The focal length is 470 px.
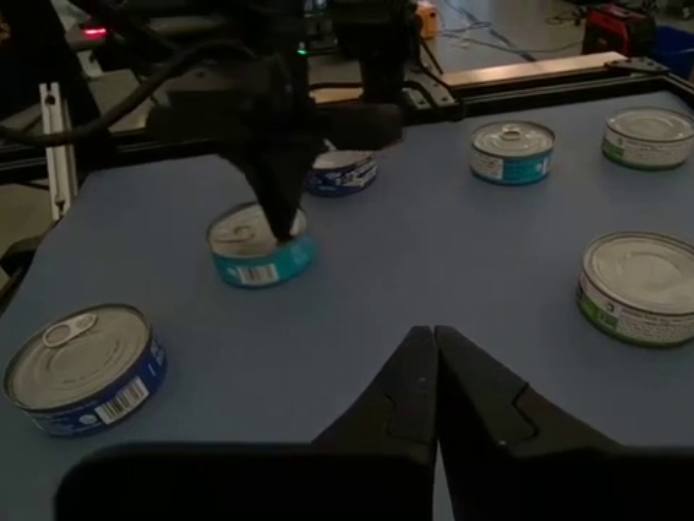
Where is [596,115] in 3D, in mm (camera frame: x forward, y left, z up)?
(563, -312, 182)

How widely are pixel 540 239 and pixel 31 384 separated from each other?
375 mm

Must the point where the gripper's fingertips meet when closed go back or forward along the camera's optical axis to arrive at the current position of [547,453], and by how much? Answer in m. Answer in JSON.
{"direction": "back", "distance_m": 0.062}

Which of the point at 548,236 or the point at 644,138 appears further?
the point at 644,138

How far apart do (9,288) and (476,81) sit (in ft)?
1.966

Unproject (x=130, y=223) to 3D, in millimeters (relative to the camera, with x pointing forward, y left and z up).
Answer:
(492, 217, 37)

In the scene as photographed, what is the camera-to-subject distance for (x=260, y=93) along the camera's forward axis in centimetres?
27.4

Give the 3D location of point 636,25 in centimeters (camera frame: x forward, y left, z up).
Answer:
(264.6, -171.6, 139.4)

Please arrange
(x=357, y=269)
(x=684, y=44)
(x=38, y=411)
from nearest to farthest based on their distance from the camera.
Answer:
(x=38, y=411) < (x=357, y=269) < (x=684, y=44)

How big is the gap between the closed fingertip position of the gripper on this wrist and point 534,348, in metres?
0.217

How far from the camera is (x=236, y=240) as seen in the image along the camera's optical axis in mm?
388

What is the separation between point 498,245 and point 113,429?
1.006ft

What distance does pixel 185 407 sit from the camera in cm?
29.9

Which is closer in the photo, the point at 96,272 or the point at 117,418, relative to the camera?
the point at 117,418

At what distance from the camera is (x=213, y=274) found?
16.05 inches

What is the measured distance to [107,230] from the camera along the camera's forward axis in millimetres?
487

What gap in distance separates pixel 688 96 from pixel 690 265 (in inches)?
15.02

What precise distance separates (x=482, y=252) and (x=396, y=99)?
29.3 cm

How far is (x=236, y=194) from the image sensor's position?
1.683ft

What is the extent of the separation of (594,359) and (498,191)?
0.215 meters

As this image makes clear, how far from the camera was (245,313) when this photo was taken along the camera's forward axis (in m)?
0.362

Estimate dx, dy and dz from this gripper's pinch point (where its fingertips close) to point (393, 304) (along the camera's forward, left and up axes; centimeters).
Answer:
(23.9, -1.6, -1.3)

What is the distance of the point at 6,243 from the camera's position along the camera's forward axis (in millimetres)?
551

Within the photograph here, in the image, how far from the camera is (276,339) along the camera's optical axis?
336mm

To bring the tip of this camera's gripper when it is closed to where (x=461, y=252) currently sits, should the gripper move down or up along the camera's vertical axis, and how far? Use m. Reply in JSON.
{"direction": "up", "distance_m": 0.027}

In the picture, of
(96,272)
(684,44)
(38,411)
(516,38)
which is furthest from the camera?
(516,38)
